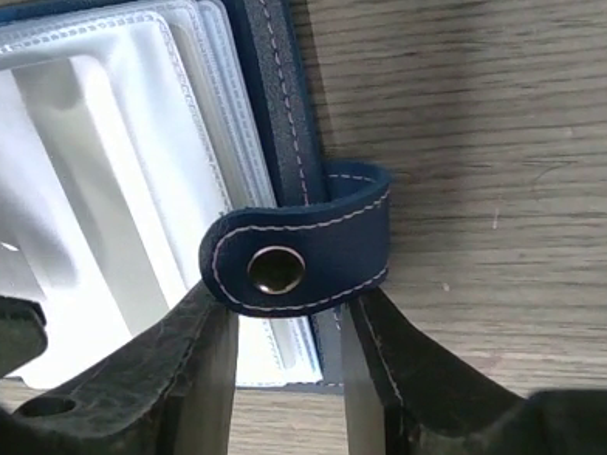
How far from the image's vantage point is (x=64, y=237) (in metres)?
0.149

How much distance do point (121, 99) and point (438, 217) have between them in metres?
0.067

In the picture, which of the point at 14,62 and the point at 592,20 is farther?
the point at 14,62

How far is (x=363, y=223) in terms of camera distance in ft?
0.378

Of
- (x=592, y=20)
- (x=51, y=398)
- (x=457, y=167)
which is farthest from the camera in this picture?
(x=457, y=167)

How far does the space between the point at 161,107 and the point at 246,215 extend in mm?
34

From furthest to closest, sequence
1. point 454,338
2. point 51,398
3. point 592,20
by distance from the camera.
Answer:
point 454,338 > point 592,20 > point 51,398

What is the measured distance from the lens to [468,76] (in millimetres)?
120

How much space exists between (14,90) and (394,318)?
0.283 feet

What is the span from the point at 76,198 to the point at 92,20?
0.127 ft

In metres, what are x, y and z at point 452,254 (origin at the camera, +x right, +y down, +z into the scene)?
(0.031, 0.006, 0.140)

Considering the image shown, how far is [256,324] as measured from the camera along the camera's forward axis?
0.149 meters

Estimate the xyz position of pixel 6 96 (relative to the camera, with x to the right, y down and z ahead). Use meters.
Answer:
(-0.060, -0.026, 0.133)

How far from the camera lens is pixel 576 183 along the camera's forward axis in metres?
0.125

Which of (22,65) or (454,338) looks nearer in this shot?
(22,65)

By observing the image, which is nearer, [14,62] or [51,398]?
[51,398]

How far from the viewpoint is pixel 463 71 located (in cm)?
12.0

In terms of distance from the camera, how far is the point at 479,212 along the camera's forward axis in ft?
0.439

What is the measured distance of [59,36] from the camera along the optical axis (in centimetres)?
12.7

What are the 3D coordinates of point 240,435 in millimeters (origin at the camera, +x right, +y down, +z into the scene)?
(-18, 59, 192)

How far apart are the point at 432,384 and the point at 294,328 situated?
68 millimetres

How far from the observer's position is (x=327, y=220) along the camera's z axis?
111mm

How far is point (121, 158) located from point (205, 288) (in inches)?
1.28
